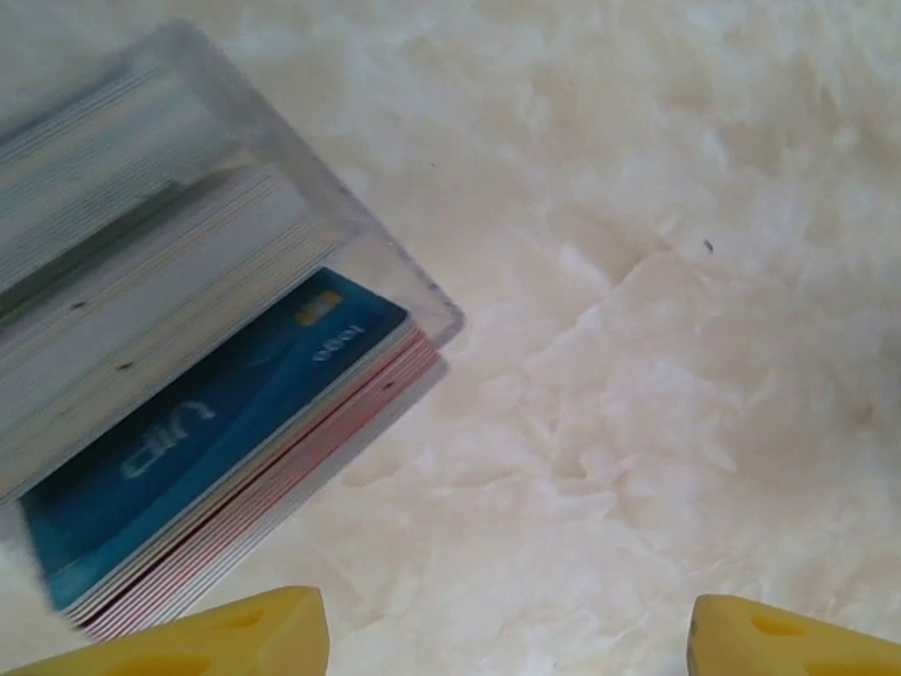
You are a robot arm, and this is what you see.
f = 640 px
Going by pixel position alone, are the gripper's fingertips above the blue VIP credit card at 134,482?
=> No.
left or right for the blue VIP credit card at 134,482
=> Looks like left.
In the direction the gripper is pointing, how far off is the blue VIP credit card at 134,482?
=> Around 3.5 cm to go.
